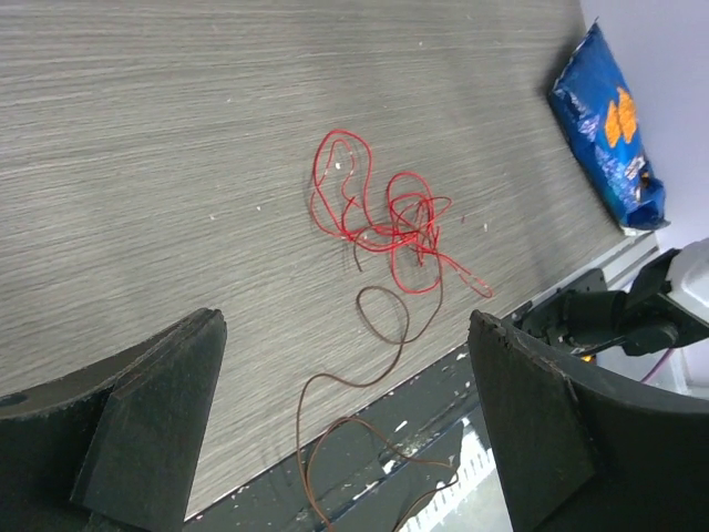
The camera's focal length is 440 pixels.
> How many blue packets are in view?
There is one blue packet.
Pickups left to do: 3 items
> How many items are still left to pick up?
3 items
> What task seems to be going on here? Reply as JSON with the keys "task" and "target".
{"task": "picking up or moving a tangled cord", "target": "red and brown cord"}
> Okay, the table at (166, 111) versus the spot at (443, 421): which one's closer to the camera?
The table.
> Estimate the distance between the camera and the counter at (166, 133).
10.9 inches.
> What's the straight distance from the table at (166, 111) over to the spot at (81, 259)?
4.2 inches.
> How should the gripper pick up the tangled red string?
Pinch a bunch of the strands together and lift slowly so that the tangle doesn't snag or tighten.
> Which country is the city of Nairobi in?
Kenya
